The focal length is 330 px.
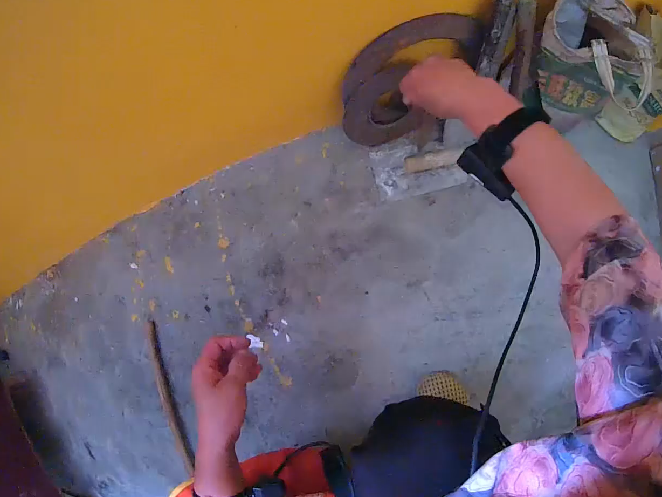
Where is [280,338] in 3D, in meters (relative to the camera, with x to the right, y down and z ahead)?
(-0.094, 0.162, 0.581)

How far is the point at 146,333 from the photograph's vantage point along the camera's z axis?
58.9cm

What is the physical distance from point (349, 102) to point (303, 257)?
275mm

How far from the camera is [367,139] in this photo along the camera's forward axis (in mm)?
545

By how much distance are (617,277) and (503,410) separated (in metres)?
0.548

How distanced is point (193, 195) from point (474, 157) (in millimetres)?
502

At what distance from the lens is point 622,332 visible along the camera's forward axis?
0.451 feet

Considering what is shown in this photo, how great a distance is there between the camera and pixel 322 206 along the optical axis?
23.10 inches

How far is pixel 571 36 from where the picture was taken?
0.330 meters

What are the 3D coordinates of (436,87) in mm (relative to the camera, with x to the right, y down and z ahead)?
(110, -174, 316)

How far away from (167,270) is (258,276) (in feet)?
0.638

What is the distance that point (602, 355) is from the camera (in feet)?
0.480

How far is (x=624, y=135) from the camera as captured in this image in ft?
1.750

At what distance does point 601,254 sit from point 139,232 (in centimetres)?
72.2

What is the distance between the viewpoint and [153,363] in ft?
1.888

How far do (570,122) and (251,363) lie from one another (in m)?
0.659

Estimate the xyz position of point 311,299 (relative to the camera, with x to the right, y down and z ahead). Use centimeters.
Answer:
(-3.6, 8.9, 58.0)

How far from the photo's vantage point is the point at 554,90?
417 mm
